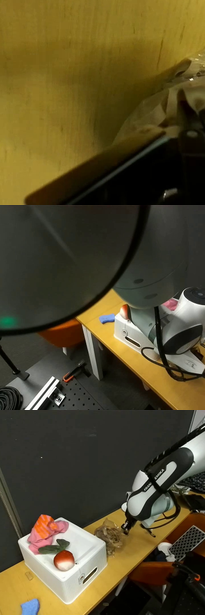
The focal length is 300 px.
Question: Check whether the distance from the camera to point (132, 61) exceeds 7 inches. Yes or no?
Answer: yes

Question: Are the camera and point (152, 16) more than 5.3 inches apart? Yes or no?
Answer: yes

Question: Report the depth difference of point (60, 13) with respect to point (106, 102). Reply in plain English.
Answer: About -2.1 inches.

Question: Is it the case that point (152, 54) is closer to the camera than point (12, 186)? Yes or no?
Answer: yes

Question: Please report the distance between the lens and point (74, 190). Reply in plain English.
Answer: Close to 3.8 inches.

